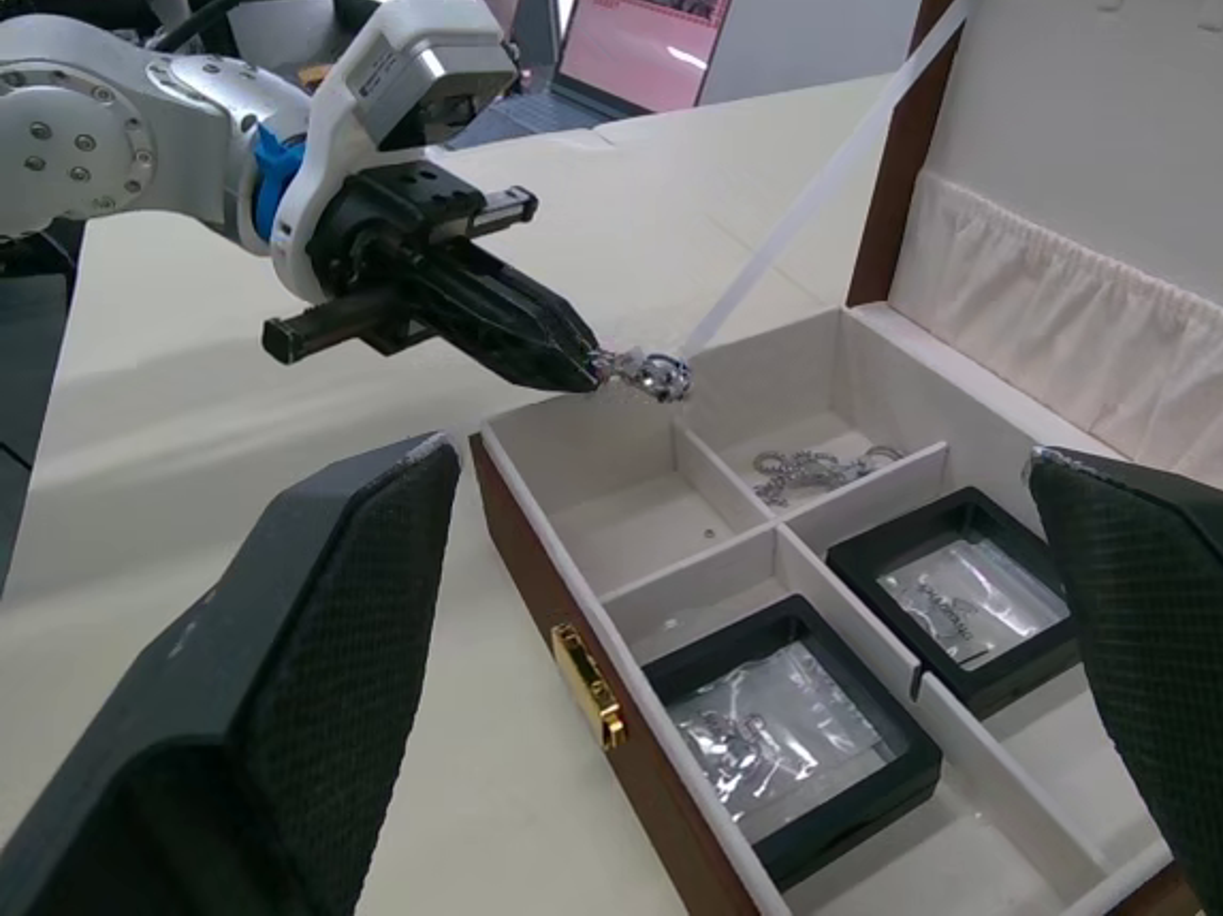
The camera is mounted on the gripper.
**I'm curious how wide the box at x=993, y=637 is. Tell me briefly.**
Somewhere near 6.9 cm.

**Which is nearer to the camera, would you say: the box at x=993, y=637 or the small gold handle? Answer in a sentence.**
The small gold handle is nearer the lens.

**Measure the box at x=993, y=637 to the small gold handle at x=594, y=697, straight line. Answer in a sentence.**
It's about 13.0 cm.

